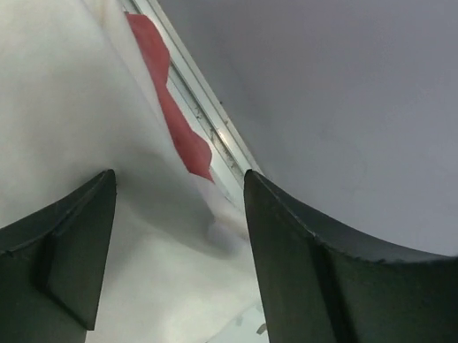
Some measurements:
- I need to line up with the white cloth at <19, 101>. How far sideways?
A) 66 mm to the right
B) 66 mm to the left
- B) 66 mm to the left
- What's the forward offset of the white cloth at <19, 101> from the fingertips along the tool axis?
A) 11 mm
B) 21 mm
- B) 21 mm
